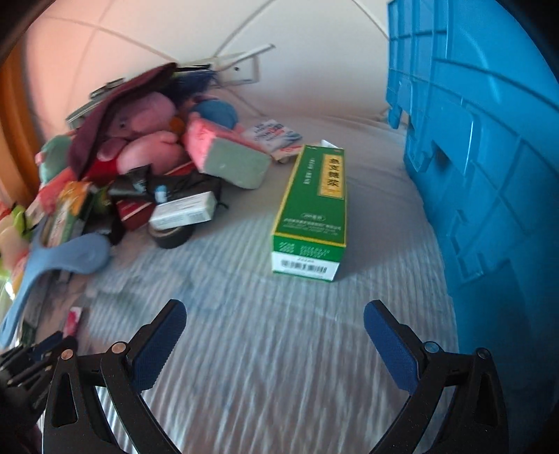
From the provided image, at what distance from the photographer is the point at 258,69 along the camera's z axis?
1.286ft

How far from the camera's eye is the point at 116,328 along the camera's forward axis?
15.2cm

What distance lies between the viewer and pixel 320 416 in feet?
0.355

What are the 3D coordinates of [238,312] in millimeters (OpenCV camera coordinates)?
(-30, 60, 166)

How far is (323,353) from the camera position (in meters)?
0.140

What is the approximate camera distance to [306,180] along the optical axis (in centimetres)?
19.2

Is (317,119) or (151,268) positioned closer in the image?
(151,268)

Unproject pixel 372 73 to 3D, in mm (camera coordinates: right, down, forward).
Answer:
(242, -410, 378)

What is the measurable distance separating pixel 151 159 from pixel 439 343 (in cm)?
37.2

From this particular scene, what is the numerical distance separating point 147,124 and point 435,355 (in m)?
0.354

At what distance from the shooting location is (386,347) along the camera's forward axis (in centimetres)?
7.9

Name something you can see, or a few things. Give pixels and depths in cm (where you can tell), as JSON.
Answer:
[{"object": "green medicine box", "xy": [312, 209], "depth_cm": 16.5}, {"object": "tall blue plastic crate", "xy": [489, 167]}, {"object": "wall socket", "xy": [244, 68], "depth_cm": 38.5}]

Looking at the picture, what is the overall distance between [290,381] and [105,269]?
0.763 ft

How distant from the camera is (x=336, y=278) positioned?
0.181m

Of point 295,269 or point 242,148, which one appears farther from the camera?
point 242,148

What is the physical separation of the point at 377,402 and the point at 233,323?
0.424ft

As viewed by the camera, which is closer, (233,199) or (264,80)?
(233,199)

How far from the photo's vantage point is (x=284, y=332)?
0.504 ft
